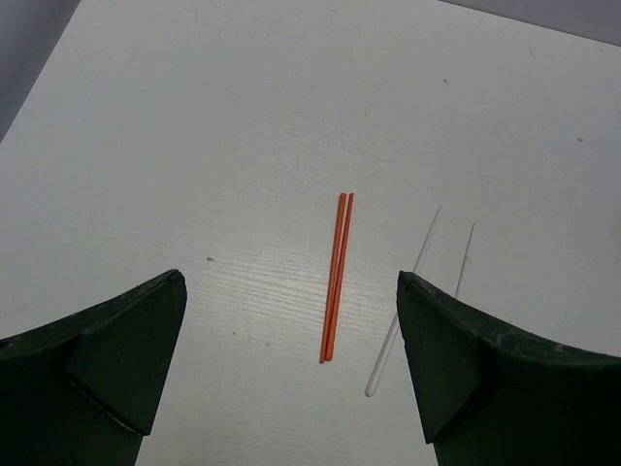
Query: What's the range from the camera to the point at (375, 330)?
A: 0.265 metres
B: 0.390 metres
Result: B: 0.390 metres
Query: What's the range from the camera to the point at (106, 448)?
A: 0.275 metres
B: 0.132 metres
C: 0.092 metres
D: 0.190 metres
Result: C: 0.092 metres
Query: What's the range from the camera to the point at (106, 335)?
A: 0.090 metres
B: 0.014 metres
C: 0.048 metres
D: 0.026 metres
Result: A: 0.090 metres
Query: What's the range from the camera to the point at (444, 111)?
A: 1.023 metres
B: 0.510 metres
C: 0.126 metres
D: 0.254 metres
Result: B: 0.510 metres
